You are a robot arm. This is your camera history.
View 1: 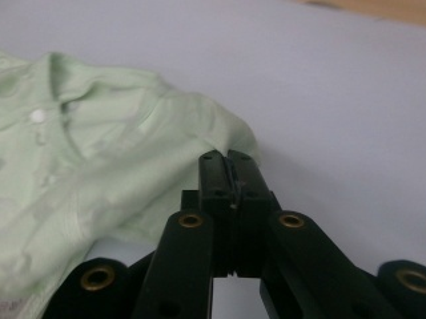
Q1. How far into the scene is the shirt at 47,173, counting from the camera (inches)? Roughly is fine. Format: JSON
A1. {"answer_in": 7}

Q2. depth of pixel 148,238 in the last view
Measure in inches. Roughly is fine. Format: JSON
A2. {"answer_in": 5}

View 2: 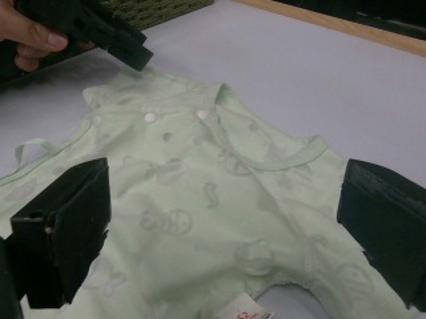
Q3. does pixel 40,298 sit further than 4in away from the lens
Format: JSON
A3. {"answer": false}

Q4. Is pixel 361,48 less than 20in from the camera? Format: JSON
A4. {"answer": true}

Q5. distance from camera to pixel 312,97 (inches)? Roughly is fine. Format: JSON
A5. {"answer_in": 11}

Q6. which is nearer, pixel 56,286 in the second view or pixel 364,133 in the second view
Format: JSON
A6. {"answer": "pixel 56,286 in the second view"}

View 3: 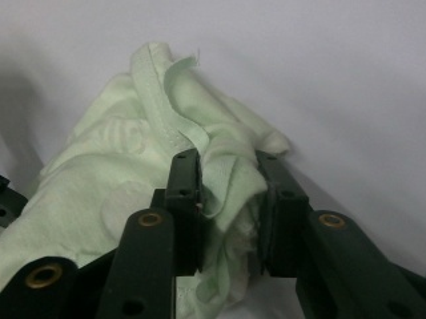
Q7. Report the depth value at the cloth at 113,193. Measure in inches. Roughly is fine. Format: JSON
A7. {"answer_in": 4}

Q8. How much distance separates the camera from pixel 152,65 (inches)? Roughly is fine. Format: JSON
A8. {"answer_in": 4}

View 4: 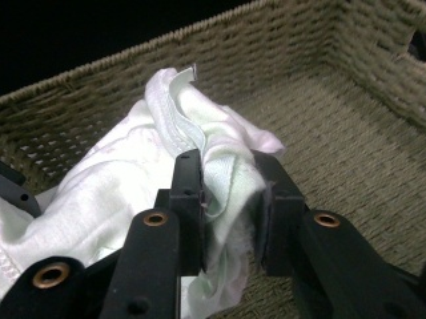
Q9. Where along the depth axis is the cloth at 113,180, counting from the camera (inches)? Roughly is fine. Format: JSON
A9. {"answer_in": 4}

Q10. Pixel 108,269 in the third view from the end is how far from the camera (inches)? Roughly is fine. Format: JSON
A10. {"answer_in": 7}

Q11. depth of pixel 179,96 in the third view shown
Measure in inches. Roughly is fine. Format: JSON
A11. {"answer_in": 4}

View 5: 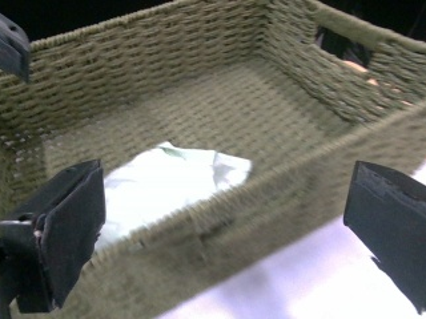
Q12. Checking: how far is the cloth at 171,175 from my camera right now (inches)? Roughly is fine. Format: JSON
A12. {"answer_in": 11}

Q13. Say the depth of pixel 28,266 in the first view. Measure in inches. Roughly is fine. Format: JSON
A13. {"answer_in": 4}

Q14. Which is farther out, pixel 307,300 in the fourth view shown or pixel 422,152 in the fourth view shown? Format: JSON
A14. {"answer": "pixel 422,152 in the fourth view shown"}

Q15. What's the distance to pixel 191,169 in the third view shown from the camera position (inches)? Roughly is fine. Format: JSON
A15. {"answer_in": 3}

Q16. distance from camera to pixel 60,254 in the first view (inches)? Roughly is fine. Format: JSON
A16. {"answer_in": 4}

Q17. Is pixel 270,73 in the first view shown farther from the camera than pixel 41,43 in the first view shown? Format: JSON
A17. {"answer": false}

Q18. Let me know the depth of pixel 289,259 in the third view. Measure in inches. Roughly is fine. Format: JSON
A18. {"answer_in": 3}

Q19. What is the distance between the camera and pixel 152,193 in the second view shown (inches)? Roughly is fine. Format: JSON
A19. {"answer_in": 8}

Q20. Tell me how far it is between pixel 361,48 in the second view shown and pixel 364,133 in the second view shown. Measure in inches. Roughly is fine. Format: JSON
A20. {"answer_in": 7}

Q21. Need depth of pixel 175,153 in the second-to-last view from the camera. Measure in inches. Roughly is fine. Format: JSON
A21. {"answer_in": 4}

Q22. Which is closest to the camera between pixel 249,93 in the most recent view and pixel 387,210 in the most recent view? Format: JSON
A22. {"answer": "pixel 387,210 in the most recent view"}

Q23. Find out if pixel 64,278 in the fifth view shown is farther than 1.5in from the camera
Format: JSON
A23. {"answer": true}

